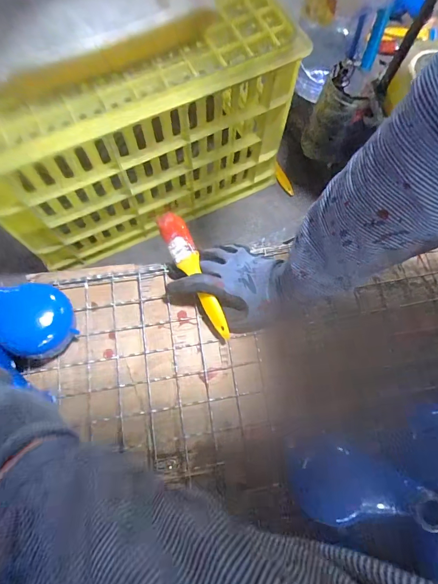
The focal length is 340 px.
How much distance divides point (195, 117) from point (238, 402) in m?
0.390

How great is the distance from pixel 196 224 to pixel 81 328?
34.9cm

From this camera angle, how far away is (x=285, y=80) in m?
0.479

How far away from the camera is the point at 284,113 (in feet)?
1.791

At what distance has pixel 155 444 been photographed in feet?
1.311

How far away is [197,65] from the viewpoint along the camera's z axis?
43.3 cm

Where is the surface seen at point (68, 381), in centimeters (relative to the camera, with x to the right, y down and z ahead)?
(-18.1, 10.8, 41.1)

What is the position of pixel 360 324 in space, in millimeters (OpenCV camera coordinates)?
(183, 41, 441)

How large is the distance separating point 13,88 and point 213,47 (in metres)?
0.250

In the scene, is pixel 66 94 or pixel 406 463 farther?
pixel 66 94

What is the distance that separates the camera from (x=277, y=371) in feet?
1.407

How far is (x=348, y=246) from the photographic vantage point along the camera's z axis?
292 millimetres

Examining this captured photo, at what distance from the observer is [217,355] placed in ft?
1.424

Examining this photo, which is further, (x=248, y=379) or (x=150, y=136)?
(x=150, y=136)

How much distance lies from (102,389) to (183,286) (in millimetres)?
157

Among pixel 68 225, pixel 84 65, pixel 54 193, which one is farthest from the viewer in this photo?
pixel 68 225

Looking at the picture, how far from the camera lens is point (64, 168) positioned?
445 mm

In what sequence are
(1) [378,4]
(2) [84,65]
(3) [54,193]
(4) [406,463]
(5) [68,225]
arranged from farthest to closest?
(1) [378,4]
(5) [68,225]
(3) [54,193]
(2) [84,65]
(4) [406,463]

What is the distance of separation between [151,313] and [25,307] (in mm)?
144

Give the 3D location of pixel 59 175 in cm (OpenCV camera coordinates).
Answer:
(-21.0, -15.4, 45.0)

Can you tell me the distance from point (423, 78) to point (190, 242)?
0.279 m

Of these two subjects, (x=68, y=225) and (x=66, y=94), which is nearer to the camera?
(x=66, y=94)

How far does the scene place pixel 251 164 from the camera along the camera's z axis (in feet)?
2.073
